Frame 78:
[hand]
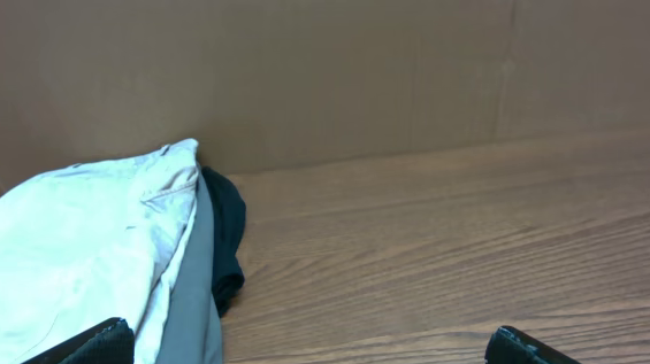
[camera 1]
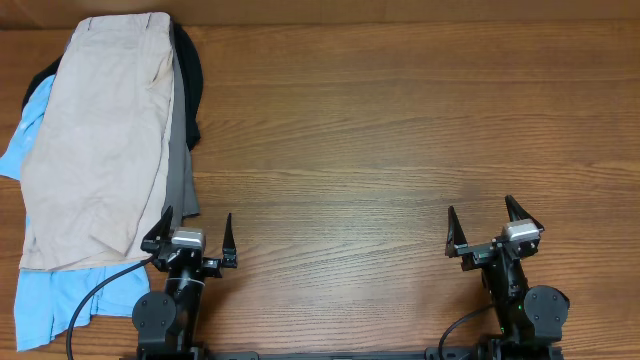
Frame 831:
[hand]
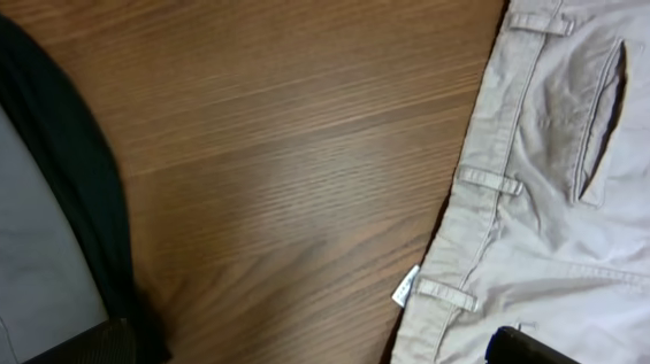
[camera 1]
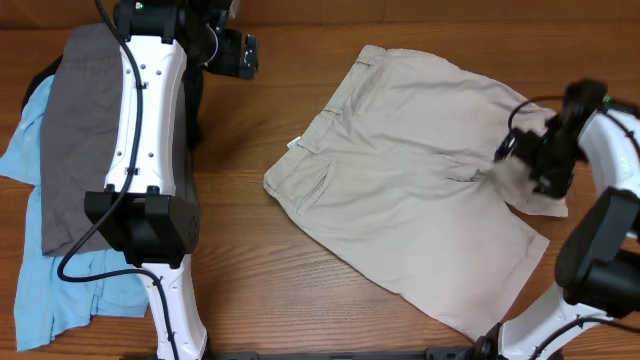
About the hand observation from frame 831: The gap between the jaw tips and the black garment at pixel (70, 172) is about 0.254 metres.
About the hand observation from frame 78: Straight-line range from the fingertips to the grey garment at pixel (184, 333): 0.217 metres.
